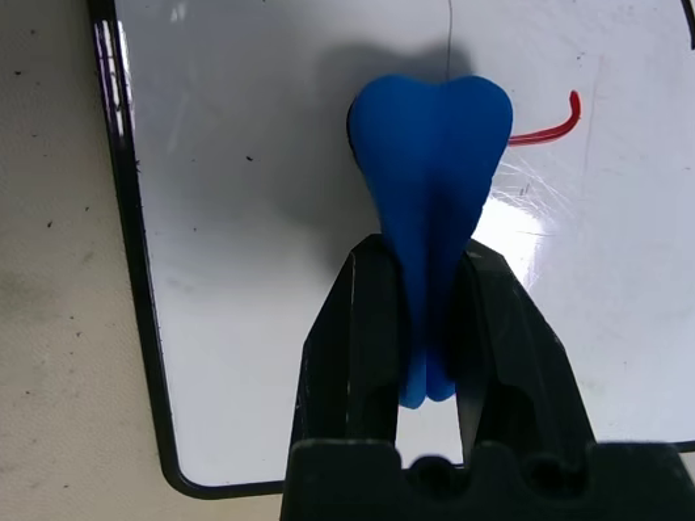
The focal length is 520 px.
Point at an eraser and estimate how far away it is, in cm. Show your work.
Location: (429, 166)
Opposite edges: (430, 83), (430, 398)
Span in pixels = 398 - 83 = 315 px
Physical span ≈ 6.9 cm
Distance from the camera = focal length × physical span / span in pixels = 520 × 6.9 / 315 = 11.4 cm
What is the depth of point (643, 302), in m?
0.169
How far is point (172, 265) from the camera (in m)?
0.137
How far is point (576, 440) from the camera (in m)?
0.073
